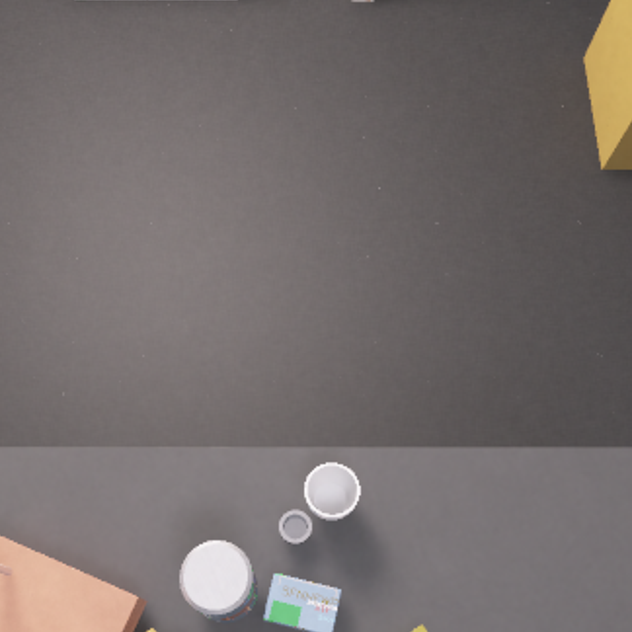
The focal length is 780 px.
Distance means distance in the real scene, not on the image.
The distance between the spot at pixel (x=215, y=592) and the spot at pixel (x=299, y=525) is 16.2 cm.
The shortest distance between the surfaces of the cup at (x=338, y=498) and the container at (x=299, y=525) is 0.7 cm.
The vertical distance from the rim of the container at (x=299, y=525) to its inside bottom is 1.7 cm.
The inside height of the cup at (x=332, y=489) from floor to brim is 4.6 cm.
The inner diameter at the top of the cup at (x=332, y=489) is 5.2 cm.
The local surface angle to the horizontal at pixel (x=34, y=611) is 0 degrees.
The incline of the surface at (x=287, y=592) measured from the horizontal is 0 degrees.
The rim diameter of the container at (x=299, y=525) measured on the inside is 2.6 cm.
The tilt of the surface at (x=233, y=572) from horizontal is 0 degrees.
